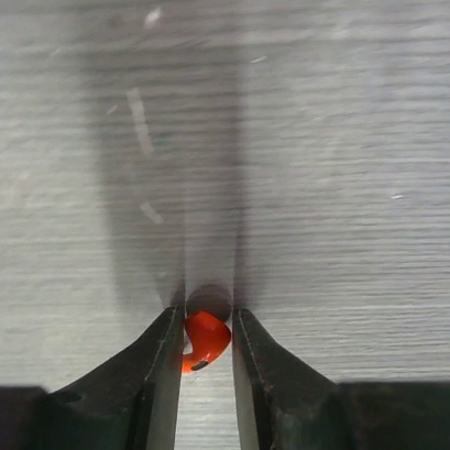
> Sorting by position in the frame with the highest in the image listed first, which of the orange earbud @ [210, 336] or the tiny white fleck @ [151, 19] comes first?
the tiny white fleck
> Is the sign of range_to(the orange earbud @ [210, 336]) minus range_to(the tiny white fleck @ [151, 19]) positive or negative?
positive
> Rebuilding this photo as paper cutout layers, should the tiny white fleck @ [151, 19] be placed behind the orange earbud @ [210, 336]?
no
